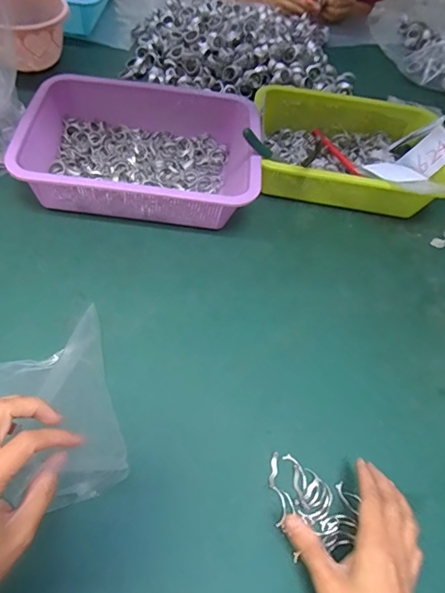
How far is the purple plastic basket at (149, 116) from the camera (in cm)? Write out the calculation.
Endpoints: (7, 148), (262, 180)
Real span ~ 34.4 cm
Apparent span = sqrt((262 - 7)**2 + (180 - 148)**2) = 257 px
Focal length ~ 440 px
Depth = focal length * real span / apparent span = 440 * 34.4 / 257 = 58.9 cm
